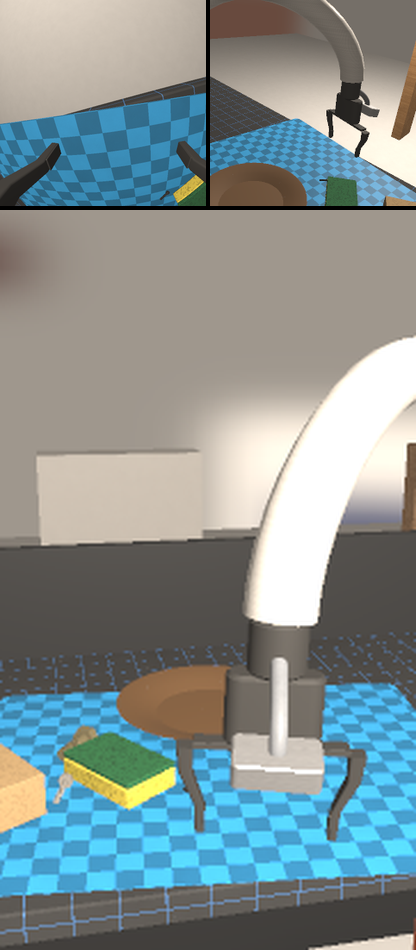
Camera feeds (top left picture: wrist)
What lateral and vertical jog brings the TCP onto the line toward the bolt @ x=165, y=193? Tell me briefly.
Just 7.1 cm right and 10.7 cm down.

What is the projected distance from the fingertips to the bolt @ x=165, y=193 along the approach direction? Tell me briefly.
Approximately 2.1 cm.

